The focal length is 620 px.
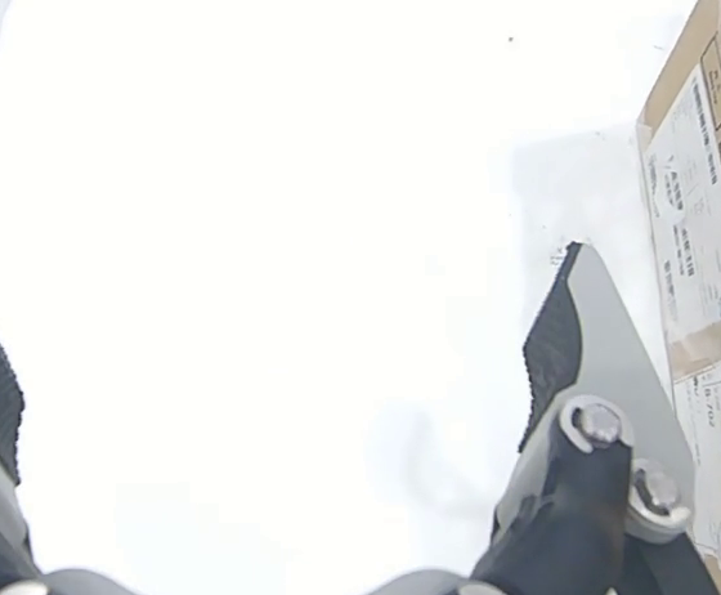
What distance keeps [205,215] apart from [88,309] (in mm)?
101

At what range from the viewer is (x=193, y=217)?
15.41 inches

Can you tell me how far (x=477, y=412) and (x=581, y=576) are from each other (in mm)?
274

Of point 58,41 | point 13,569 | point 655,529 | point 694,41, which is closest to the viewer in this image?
point 13,569

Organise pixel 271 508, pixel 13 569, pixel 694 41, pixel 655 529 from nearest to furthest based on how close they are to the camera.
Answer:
1. pixel 13 569
2. pixel 655 529
3. pixel 694 41
4. pixel 271 508

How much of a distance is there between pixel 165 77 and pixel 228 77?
50 millimetres

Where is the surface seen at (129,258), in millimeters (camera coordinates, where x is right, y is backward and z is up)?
(-153, -393, 25)

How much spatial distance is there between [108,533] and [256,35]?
0.338 m

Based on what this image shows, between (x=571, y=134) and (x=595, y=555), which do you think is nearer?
(x=595, y=555)

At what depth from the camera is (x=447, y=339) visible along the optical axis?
1.163ft

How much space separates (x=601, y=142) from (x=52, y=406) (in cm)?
37.1

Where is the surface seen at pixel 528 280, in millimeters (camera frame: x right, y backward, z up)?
(91, -354, 10)

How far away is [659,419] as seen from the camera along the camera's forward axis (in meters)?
0.097

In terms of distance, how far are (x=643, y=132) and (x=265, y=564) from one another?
30.8cm

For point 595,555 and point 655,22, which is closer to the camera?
point 595,555

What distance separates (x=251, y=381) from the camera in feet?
1.200

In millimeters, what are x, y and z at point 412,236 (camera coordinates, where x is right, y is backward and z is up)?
(30, -368, 36)

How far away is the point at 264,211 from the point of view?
0.385 metres

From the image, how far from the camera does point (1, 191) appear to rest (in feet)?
1.370

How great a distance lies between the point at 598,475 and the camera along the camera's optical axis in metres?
0.087

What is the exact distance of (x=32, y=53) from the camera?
17.26 inches

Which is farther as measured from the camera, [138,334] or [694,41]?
[138,334]

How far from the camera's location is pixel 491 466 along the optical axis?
1.115ft
